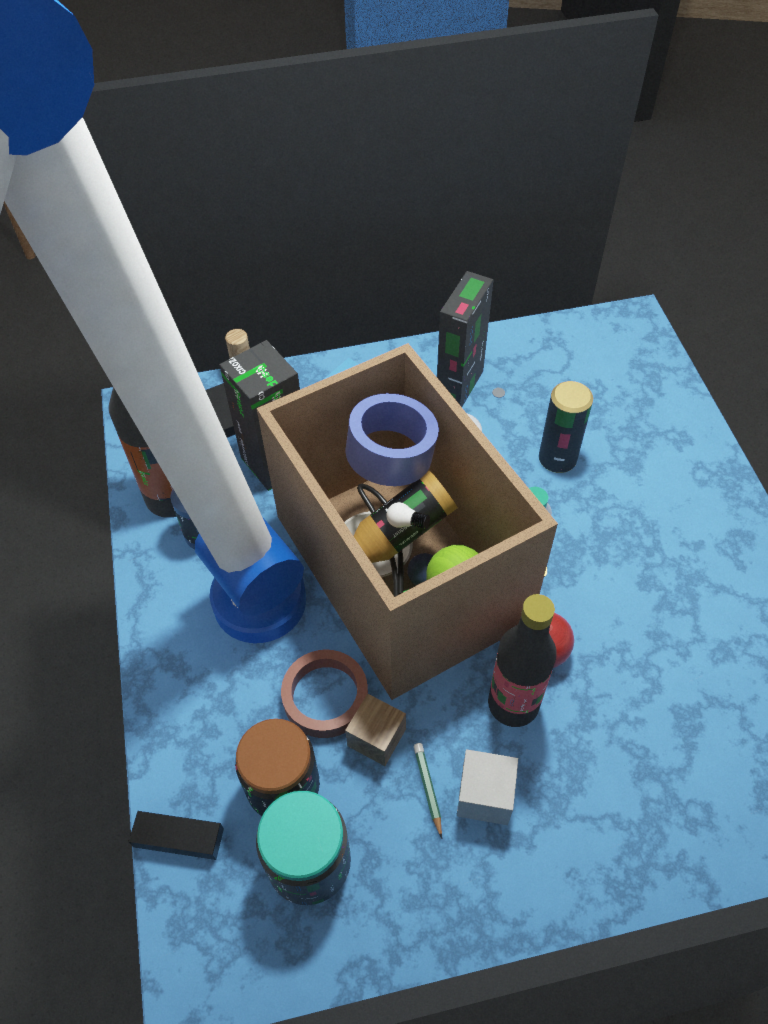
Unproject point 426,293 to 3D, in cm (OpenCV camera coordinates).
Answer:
(7.5, -38.8, 162.2)

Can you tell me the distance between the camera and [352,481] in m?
1.225

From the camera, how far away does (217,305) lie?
153.9cm

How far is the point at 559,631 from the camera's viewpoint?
1.048 meters

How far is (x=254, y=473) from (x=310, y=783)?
18.22 inches

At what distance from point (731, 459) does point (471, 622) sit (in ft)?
1.616

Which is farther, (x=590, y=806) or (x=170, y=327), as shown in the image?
(x=590, y=806)

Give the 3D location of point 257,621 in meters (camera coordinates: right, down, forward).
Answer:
(-0.151, 0.131, 1.089)

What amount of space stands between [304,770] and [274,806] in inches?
1.88

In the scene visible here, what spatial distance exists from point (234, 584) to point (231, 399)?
26.5 centimetres

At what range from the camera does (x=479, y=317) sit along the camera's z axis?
1.218 metres

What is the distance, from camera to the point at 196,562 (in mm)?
1178

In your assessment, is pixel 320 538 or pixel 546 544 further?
pixel 320 538

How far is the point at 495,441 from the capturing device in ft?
4.211

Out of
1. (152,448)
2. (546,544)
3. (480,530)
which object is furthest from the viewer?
(480,530)

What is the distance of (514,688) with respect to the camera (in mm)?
963

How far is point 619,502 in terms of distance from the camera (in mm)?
1222
